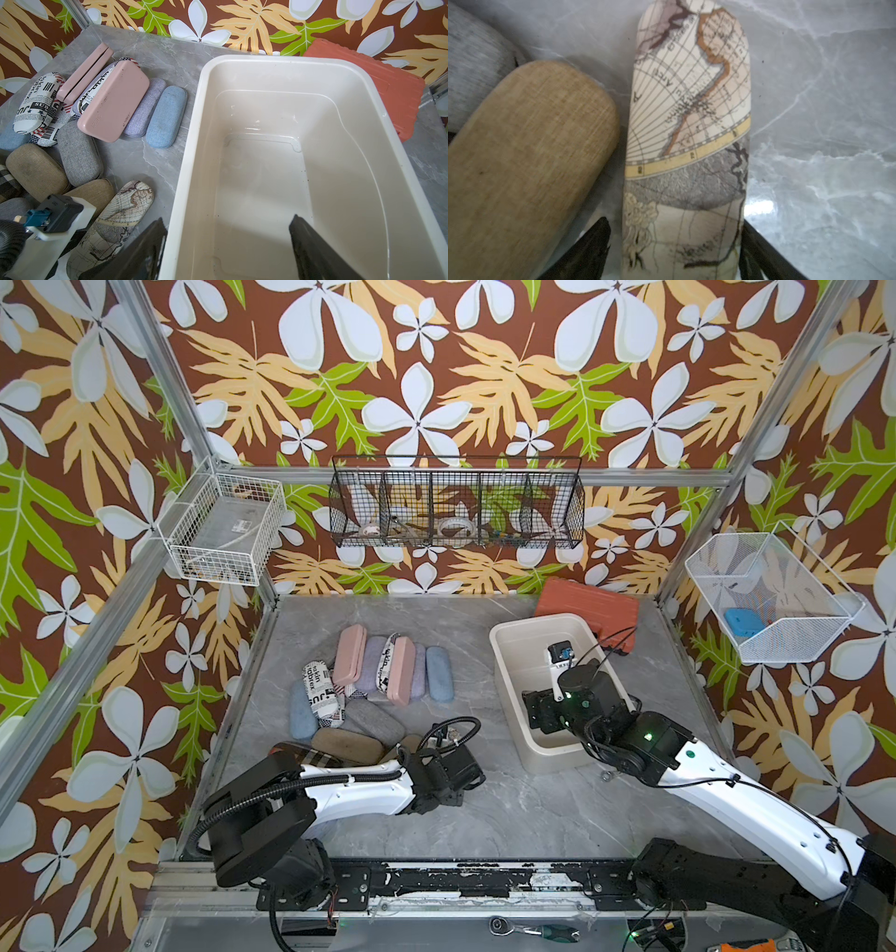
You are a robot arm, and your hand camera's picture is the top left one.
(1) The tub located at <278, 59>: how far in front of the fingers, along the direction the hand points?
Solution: Around 0.176 m
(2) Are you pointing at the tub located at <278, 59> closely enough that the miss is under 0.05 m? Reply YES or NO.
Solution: NO
